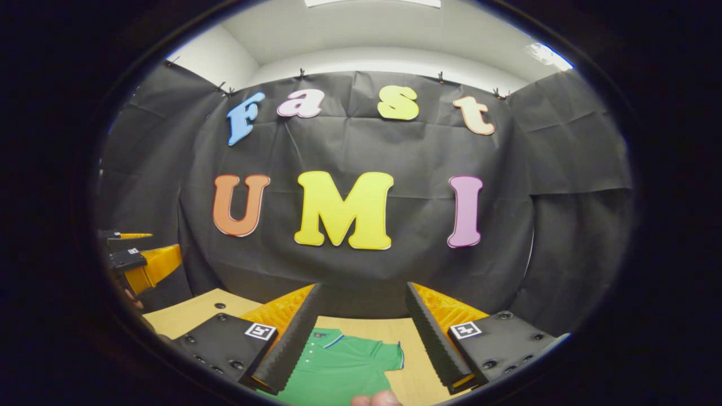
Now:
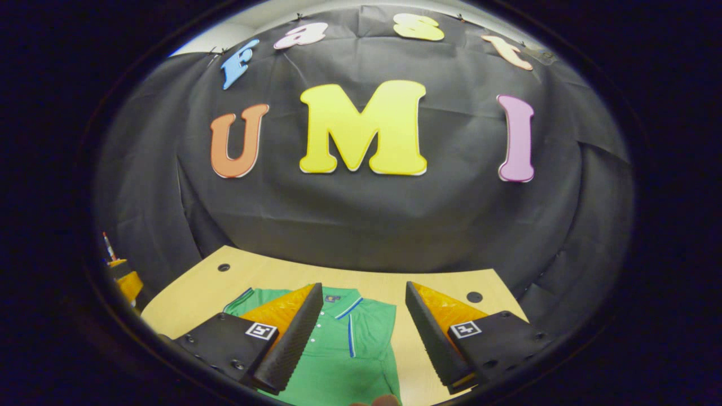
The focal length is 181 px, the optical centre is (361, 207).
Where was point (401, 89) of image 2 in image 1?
[375, 181]
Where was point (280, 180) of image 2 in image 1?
[276, 245]
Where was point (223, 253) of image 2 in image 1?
[216, 294]
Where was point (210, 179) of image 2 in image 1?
[210, 230]
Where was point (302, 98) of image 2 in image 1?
[299, 180]
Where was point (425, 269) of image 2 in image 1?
[392, 316]
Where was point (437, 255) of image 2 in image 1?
[402, 306]
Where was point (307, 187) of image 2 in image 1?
[299, 254]
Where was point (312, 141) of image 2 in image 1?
[305, 220]
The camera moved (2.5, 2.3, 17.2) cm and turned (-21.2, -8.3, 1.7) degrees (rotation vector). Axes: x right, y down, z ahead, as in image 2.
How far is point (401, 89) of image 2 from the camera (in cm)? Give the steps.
Same point in image 1: (375, 181)
Lens distortion: too large to triangulate
Depth: about 38.3 cm
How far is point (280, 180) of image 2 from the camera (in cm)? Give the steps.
Same point in image 1: (276, 245)
Lens distortion: too large to triangulate
Depth: about 51.4 cm
